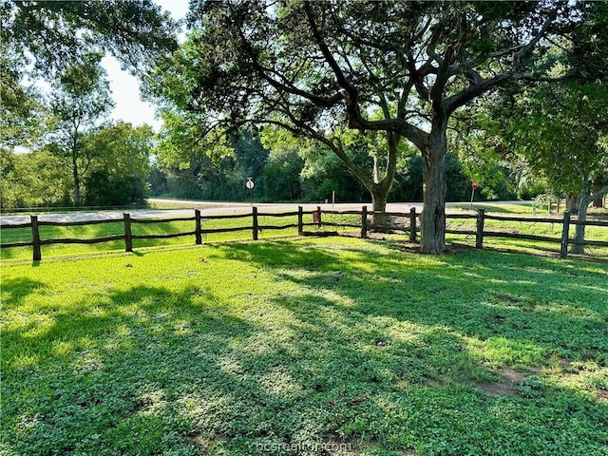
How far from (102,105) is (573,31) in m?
27.7

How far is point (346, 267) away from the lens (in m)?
7.25

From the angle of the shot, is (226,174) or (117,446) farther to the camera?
(226,174)

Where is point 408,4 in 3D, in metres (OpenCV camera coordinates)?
(1.63, -3.48, 5.76)

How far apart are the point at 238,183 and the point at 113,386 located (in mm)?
40451

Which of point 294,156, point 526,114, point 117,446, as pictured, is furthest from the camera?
point 294,156

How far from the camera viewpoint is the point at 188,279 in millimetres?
6172

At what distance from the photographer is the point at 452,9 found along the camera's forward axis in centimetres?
529

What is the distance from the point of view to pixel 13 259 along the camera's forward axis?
7773mm

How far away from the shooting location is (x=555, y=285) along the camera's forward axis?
586 cm

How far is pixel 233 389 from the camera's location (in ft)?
9.27

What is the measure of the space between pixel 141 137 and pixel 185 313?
30.1 meters

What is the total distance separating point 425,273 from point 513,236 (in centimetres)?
251

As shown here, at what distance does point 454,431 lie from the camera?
2.32m

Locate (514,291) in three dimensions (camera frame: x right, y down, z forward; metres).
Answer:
(3.14, 0.94, 5.52)

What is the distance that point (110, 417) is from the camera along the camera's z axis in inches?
98.7

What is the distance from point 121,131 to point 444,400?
32.1 meters

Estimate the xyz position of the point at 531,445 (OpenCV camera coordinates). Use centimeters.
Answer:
(136, 129, 221)

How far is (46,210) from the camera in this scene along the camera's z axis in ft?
84.9

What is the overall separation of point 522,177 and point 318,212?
13075 mm

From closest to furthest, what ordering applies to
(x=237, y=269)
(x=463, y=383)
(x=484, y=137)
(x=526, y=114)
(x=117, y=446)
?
(x=117, y=446)
(x=463, y=383)
(x=237, y=269)
(x=526, y=114)
(x=484, y=137)

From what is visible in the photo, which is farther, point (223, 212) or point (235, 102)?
point (223, 212)

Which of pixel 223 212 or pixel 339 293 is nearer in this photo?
pixel 339 293
